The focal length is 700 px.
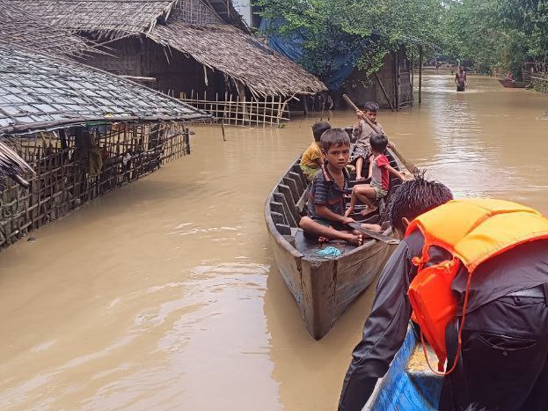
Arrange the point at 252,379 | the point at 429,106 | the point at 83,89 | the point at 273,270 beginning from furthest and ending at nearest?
the point at 429,106
the point at 83,89
the point at 273,270
the point at 252,379

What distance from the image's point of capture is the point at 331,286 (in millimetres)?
4787

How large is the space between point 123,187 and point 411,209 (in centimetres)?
834

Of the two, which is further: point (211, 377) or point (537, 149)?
point (537, 149)

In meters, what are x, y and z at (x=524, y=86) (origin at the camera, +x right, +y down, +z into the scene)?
(12.14, -5.75, 33.39)

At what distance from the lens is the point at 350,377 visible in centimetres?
228

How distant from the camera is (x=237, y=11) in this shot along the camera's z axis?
2142cm

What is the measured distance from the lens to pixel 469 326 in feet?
7.17

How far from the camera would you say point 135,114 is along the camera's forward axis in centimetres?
838

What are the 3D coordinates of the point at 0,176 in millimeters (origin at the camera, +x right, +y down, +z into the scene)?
(-2208, -236, 5756)

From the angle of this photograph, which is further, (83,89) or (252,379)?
(83,89)

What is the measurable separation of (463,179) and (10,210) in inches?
282

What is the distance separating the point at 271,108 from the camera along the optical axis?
17.1 m

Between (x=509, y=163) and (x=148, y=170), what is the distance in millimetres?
6594

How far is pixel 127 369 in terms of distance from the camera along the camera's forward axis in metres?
4.93

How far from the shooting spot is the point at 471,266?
208 cm

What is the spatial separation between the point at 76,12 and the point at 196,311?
1343 centimetres

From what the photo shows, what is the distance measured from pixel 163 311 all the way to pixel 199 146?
9.28 meters

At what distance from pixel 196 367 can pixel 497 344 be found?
315 cm

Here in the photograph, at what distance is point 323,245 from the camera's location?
5740 millimetres

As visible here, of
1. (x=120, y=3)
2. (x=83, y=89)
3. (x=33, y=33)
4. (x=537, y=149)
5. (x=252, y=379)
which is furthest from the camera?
(x=120, y=3)

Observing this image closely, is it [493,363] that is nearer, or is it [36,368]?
[493,363]

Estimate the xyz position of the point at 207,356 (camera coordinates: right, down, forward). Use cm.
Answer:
(-48, 109, 511)
